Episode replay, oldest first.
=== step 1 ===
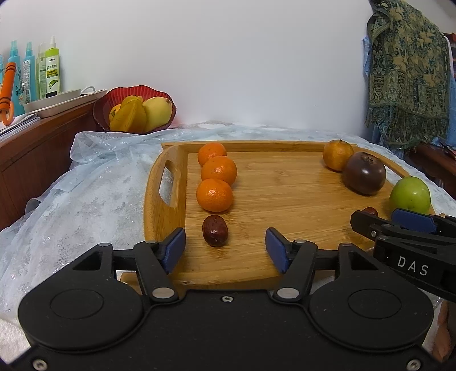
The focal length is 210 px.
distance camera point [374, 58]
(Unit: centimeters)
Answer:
Around 54.8 centimeters.
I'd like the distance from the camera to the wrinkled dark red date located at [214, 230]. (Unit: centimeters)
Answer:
About 17.0 centimeters.
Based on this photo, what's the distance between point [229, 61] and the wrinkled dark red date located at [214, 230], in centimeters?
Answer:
Around 57.9 centimeters.
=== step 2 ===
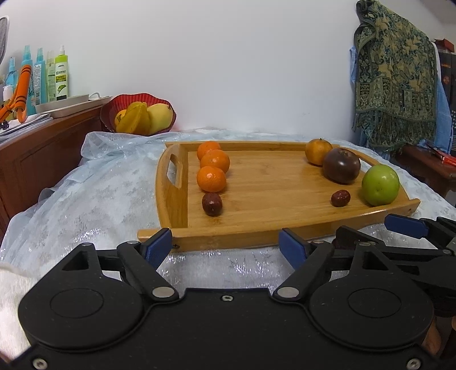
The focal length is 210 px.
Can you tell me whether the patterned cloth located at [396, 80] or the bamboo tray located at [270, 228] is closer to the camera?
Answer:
I'd say the bamboo tray.
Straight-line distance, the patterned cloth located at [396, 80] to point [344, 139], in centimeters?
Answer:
I get 37.0 centimeters.
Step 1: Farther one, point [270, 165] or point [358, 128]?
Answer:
I think point [358, 128].
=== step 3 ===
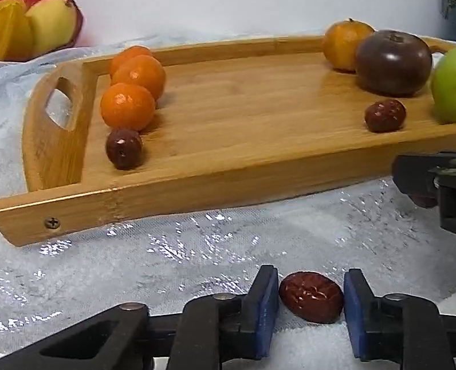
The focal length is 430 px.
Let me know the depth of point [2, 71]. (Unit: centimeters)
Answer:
Maybe 42.3 centimeters.
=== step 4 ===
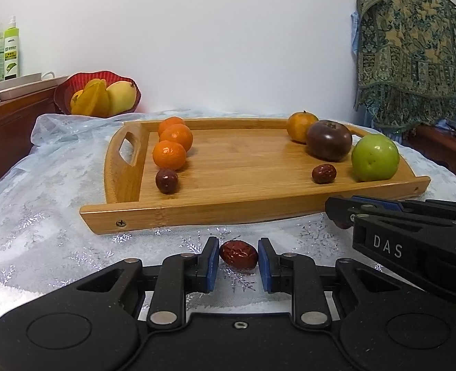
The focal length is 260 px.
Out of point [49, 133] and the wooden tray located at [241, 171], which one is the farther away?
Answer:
Point [49, 133], by depth.
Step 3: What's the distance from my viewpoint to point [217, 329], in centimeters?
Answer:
Depth: 9.0 centimeters.
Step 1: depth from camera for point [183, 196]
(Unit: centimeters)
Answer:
Approximately 23.3 centimeters.
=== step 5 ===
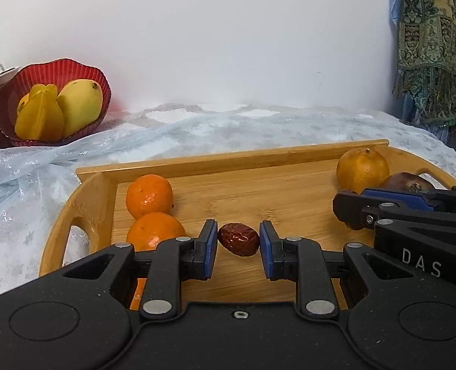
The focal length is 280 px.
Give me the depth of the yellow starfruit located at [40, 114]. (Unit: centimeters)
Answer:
The depth is 31.4 centimeters.
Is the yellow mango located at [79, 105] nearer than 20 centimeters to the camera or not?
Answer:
no
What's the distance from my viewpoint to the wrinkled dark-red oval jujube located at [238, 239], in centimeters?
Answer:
14.4 centimeters, roughly.
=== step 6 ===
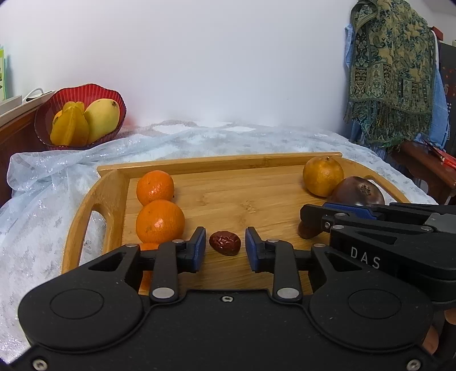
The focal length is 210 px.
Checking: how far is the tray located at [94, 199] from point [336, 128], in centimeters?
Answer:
Best guess: 79.0 centimeters.
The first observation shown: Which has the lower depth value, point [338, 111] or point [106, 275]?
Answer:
The nearer one is point [106, 275].
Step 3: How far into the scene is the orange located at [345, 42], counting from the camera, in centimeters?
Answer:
The depth is 35.3 centimeters.
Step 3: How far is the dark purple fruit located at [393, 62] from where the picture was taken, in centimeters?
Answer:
Depth: 30.1 centimeters.
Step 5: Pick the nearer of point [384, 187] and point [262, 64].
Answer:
The nearer one is point [384, 187].
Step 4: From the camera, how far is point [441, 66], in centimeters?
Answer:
Roughly 65.1 centimeters from the viewpoint.
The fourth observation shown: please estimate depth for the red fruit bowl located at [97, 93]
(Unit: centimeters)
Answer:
Roughly 45.0 centimeters from the viewpoint.
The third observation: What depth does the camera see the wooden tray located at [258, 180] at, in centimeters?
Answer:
It's 20.5 centimeters away.
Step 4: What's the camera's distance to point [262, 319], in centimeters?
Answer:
About 6.1 centimeters.
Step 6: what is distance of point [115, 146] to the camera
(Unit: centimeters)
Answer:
31.7 centimeters, roughly.
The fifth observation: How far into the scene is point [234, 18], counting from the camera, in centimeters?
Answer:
Looks like 50.4 centimeters.
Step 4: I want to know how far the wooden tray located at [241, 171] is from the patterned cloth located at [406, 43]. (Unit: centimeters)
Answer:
Roughly 82.9 centimeters in a straight line.
